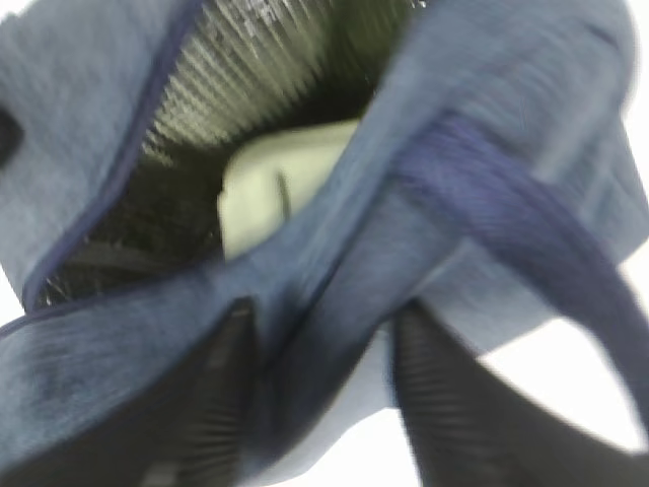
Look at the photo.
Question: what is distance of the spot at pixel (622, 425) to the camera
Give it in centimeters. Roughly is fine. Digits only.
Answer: 24

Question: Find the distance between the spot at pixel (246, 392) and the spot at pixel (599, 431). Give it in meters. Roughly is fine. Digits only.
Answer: 0.22

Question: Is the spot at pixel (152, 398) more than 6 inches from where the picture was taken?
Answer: no

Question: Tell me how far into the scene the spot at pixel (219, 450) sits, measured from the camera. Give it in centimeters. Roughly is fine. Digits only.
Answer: 8

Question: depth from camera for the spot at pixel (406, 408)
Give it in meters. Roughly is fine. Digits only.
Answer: 0.10

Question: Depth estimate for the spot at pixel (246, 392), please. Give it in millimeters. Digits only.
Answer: 107

